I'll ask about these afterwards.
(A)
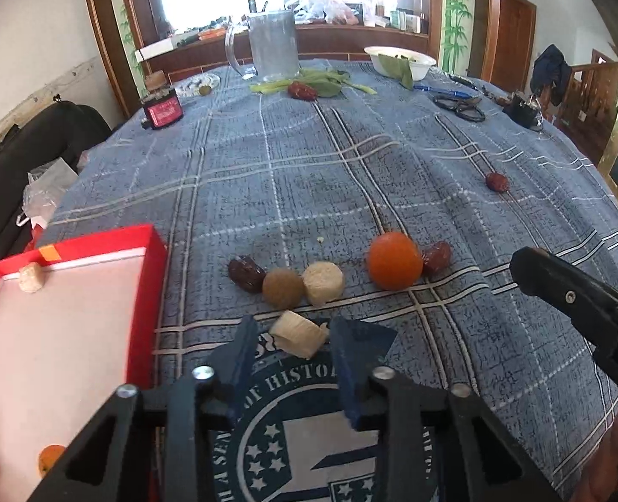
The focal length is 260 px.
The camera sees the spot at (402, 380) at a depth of 7.2 cm.
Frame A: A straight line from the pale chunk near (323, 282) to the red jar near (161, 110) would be 35.6 cm long.
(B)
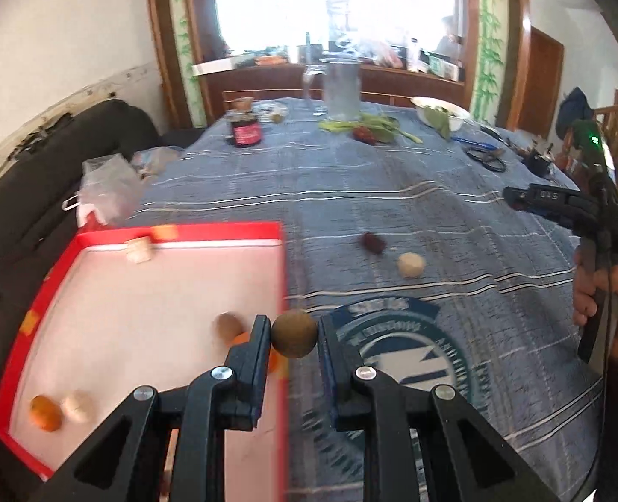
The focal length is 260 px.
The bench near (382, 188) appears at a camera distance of 32.9 cm.
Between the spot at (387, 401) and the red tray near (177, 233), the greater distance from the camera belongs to the red tray near (177, 233).
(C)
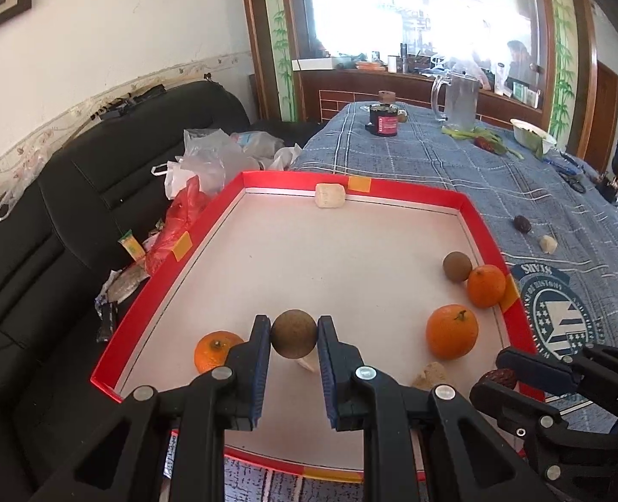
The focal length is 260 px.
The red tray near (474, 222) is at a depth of 22.8 cm.
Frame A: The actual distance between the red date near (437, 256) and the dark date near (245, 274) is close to 11.4 cm.
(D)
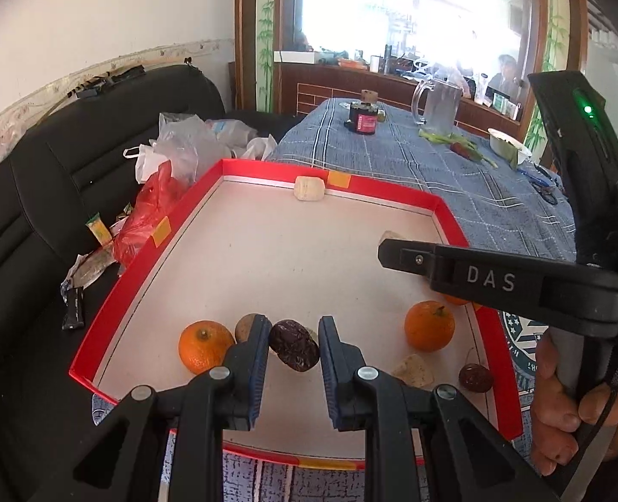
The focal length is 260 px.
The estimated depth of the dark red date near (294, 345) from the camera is 10.6 cm.
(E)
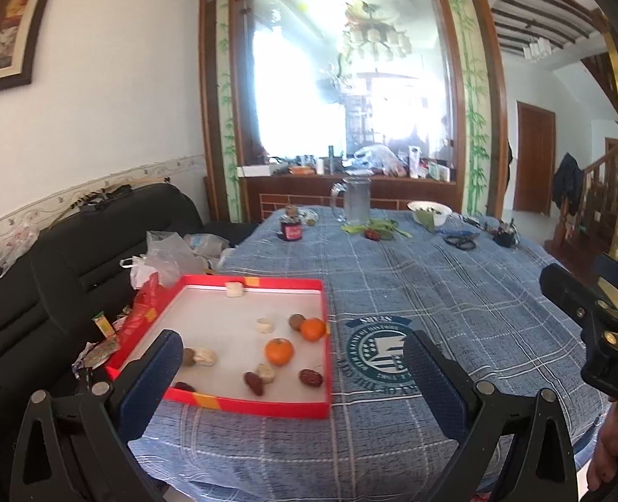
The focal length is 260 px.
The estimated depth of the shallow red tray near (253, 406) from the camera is 21.5 cm.
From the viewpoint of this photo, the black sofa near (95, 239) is 83.3 cm away.
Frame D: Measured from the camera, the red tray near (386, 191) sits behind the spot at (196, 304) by 11.9 cm.
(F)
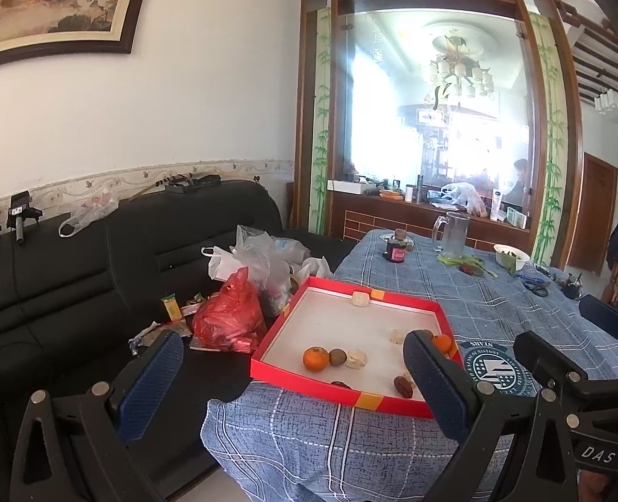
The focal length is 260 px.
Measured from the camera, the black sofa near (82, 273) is 63.7 cm away.
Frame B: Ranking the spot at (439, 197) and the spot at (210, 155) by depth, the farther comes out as the spot at (210, 155).
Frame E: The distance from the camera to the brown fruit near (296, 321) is 35.4 cm.
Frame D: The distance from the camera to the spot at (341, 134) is 44.5 cm.
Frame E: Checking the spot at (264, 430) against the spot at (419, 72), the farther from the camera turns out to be the spot at (419, 72).
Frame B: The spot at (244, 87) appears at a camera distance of 98.9 cm.
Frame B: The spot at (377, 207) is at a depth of 30.2 cm.
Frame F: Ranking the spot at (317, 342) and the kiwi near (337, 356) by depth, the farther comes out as the spot at (317, 342).
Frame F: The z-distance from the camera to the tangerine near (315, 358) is 27.9 cm.
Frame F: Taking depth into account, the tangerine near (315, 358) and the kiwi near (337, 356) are 3.1 cm apart.
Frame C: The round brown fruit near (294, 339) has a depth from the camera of 10.7 cm.
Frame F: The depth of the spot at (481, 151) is 114.4 cm.
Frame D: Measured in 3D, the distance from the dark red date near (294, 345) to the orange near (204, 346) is 4.4 cm.
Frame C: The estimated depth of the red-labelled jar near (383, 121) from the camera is 44.3 cm.
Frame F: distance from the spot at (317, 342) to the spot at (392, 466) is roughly 19.7 cm
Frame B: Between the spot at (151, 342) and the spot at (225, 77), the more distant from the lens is the spot at (225, 77).
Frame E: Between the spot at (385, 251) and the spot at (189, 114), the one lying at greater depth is the spot at (189, 114).
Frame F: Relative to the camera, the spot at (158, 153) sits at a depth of 105.2 cm.
